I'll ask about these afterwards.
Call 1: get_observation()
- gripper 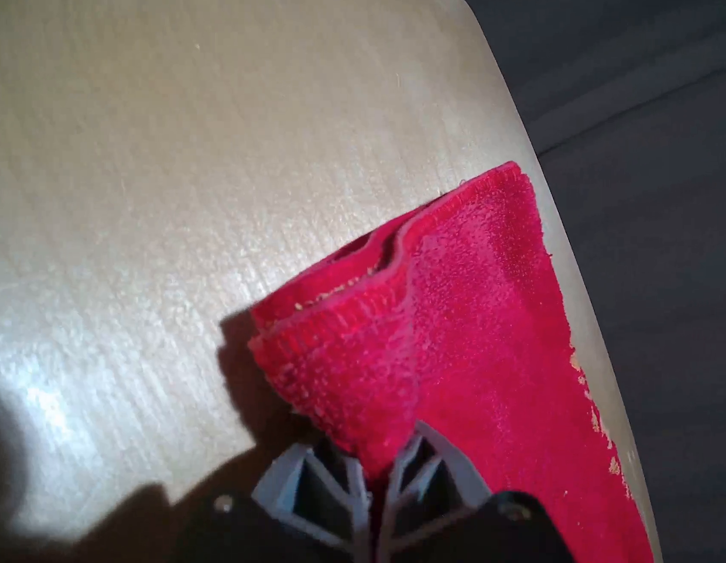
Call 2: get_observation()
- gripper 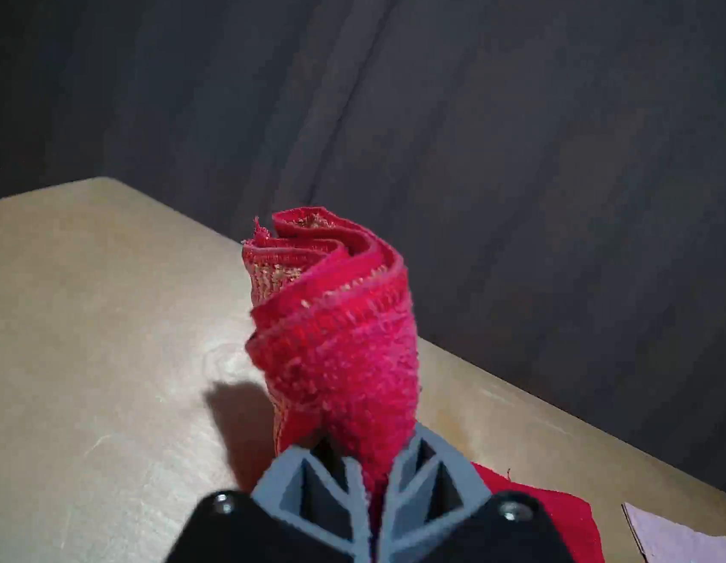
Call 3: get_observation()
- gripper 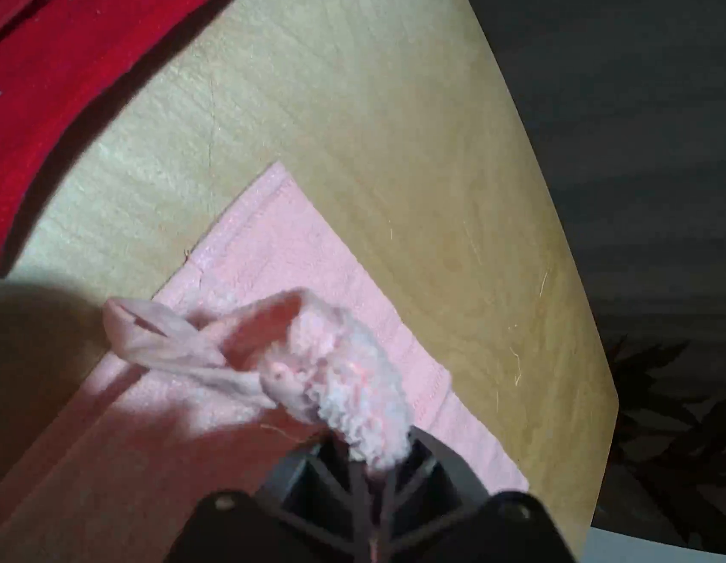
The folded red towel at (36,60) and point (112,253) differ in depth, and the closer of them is the folded red towel at (36,60).
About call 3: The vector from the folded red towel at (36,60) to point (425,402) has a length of 0.223 meters.
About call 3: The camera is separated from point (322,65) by 0.199 meters.
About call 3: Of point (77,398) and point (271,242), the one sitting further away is point (271,242).
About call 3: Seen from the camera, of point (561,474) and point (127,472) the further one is point (561,474).
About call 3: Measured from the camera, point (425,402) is 0.234 meters away.
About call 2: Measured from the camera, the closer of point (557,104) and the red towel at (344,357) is the red towel at (344,357).
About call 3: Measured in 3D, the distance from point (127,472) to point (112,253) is 0.072 meters.
